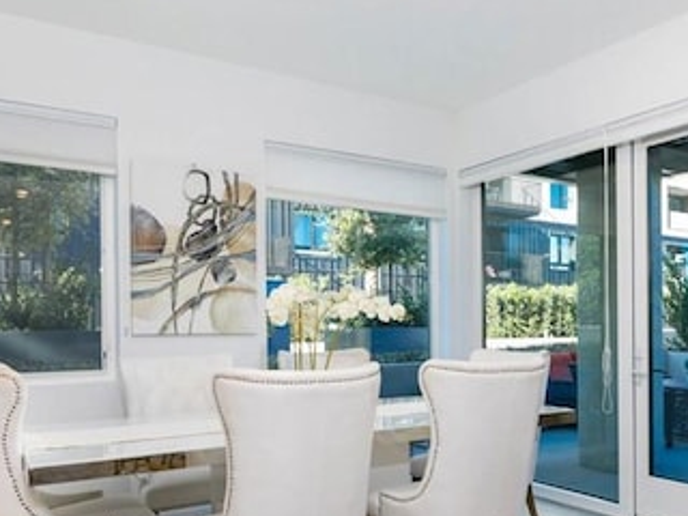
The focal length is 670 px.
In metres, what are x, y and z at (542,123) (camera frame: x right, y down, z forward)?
(1.25, -0.83, 4.25)

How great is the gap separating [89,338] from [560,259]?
2837 millimetres

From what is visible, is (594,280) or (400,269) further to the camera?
(400,269)

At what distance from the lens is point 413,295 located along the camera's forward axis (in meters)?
4.90

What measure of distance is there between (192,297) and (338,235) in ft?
3.79

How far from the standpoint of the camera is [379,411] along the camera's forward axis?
305 centimetres

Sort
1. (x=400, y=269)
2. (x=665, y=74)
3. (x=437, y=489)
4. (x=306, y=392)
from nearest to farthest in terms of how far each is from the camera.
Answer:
(x=306, y=392) < (x=437, y=489) < (x=665, y=74) < (x=400, y=269)

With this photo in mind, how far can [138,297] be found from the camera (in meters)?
3.78

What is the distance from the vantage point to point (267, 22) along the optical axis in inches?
145

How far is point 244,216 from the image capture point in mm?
4118

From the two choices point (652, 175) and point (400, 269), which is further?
point (400, 269)

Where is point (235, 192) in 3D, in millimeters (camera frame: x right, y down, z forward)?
(-628, -371, 4115)

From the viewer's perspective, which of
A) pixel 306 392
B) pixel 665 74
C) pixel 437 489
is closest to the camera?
pixel 306 392

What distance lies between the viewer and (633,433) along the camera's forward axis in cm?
362

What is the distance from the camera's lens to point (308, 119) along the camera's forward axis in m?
4.45

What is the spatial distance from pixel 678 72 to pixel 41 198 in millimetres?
3349

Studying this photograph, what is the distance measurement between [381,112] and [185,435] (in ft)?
9.61

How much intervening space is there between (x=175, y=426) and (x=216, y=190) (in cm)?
173

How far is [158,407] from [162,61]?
1966 millimetres

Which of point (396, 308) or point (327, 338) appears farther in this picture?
point (327, 338)

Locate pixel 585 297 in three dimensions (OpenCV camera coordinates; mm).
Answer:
(1488, 248, 4034)

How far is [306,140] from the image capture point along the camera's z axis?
4.43 m

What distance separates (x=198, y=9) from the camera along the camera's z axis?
356 cm
